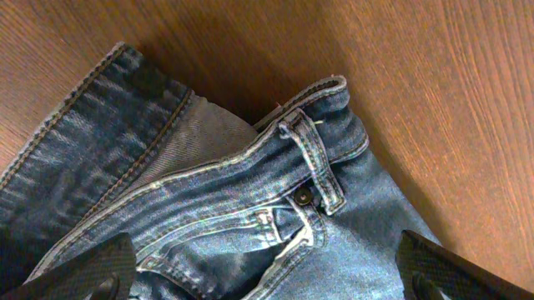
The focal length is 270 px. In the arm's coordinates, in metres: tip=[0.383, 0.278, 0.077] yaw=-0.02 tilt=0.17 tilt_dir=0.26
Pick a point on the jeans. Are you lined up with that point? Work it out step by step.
Jeans: pixel (264, 212)
Where the gripper would land: (253, 192)
Offset right in the picture ≈ 0.006 m
Offset up in the picture ≈ -0.018 m
Picture right, in the arm's axes = (cos(yaw), sin(yaw)) = (cos(-0.02), sin(-0.02)) = (1.000, -0.020)
Picture up, in the arm's axes = (-sin(yaw), cos(yaw)) = (0.020, 1.000)
Move = offset right × picture right + offset up × picture up = 0.006 × (1.000, -0.020) + (-0.018) × (0.020, 1.000) = (0.006, -0.018) m
Goal = tip + move = (0.383, 0.278) + (0.006, -0.018) = (0.389, 0.260) m
Length of the move = √(0.006² + (-0.018)²) = 0.019 m
Lined up (within 0.02 m)? 0.019 < 0.02, so yes
